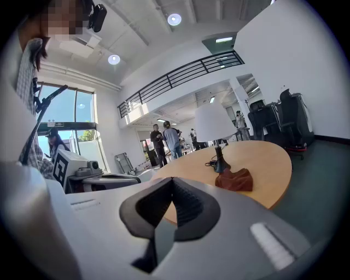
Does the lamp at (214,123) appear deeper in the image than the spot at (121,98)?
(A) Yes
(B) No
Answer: (B)
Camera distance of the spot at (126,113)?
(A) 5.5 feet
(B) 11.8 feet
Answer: (B)
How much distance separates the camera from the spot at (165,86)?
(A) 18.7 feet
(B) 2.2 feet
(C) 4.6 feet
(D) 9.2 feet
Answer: (D)
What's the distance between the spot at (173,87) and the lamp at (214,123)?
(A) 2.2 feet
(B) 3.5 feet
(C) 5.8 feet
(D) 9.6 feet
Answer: (D)
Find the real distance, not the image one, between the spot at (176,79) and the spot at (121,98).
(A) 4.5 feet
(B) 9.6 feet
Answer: (B)
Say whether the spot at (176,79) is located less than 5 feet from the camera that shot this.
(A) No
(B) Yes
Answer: (A)
